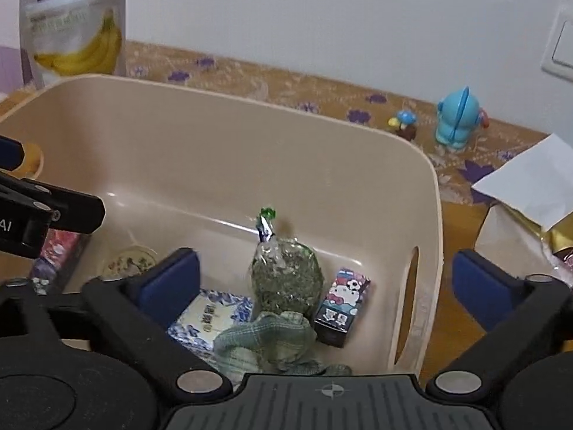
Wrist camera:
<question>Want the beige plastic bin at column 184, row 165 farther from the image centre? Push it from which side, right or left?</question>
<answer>right</answer>
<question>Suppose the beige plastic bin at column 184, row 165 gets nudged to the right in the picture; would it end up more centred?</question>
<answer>yes</answer>
